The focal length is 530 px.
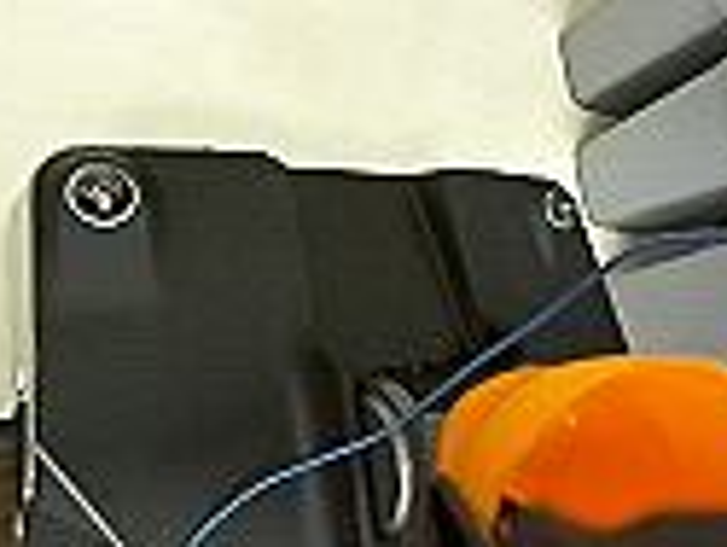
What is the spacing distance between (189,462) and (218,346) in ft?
0.297

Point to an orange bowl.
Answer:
[648,445]

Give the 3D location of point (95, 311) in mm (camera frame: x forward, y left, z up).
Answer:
(409, 207, -29)

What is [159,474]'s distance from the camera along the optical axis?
387 millimetres

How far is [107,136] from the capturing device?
2.345ft

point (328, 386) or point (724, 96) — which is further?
point (724, 96)

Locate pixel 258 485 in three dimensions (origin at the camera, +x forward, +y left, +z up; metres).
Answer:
(0.399, 0.079, -0.161)

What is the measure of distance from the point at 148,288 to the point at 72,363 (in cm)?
7.8

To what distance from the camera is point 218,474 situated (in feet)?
1.304

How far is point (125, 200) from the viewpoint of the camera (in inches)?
17.36

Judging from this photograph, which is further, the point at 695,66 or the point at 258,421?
the point at 695,66

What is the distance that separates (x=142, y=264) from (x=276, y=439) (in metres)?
0.179

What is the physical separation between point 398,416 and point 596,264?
44.8 centimetres

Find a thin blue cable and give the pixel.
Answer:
[479,357]

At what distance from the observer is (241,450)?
16.04 inches

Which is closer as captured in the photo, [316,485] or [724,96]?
[316,485]

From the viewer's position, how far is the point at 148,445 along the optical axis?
1.283 ft

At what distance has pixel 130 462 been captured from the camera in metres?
0.383

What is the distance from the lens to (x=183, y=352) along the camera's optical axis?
1.383ft
